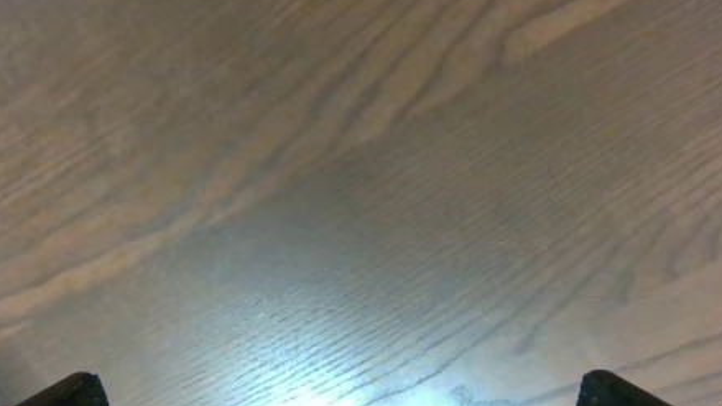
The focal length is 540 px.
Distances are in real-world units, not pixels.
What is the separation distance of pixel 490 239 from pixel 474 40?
0.421ft

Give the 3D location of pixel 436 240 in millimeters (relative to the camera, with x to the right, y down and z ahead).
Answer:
(50, 25, 358)

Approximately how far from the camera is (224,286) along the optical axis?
35.8 cm

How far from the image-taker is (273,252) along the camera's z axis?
1.169ft

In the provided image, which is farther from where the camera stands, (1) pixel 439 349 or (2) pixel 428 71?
(1) pixel 439 349

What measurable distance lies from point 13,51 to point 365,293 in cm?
28.0

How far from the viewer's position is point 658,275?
365 mm

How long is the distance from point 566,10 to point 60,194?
13.74 inches

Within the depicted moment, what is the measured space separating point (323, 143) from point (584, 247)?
0.611 ft

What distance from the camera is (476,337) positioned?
14.47 inches

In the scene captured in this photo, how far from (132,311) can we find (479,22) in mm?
299

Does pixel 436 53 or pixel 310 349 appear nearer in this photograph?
pixel 436 53

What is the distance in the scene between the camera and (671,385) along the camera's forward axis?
0.38m

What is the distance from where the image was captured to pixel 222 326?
36.2 centimetres

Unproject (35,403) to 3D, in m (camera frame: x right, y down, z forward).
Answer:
(-0.048, 0.029, 0.074)

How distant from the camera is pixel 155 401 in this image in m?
0.37

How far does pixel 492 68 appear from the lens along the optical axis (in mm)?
345

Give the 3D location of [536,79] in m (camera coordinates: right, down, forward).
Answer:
(0.111, -0.078, 0.347)

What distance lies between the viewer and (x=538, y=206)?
1.171ft

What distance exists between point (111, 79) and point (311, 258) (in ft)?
0.57
